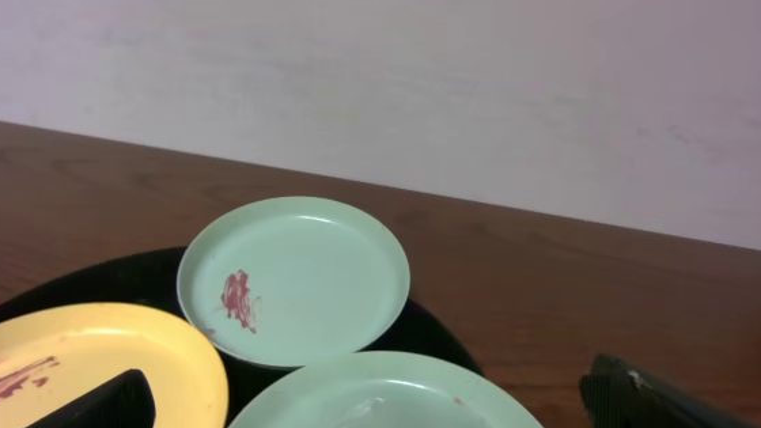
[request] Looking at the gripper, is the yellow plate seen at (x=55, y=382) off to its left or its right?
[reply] Left
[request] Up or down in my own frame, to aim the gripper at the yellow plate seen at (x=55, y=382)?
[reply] Down
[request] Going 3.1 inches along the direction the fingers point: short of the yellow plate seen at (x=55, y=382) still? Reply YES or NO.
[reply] YES
